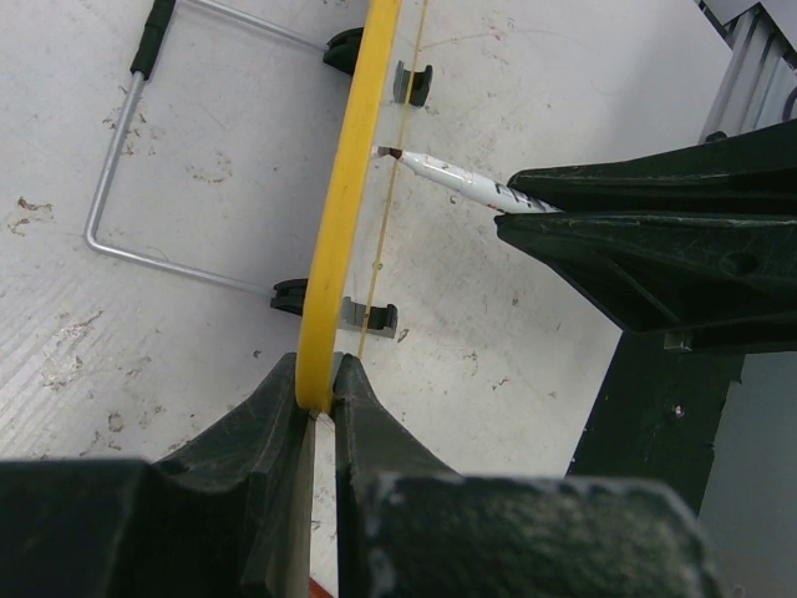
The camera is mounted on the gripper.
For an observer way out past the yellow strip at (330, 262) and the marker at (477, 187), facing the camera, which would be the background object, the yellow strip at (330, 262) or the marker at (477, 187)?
the yellow strip
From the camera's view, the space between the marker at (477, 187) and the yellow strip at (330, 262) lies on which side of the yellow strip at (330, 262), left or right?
right
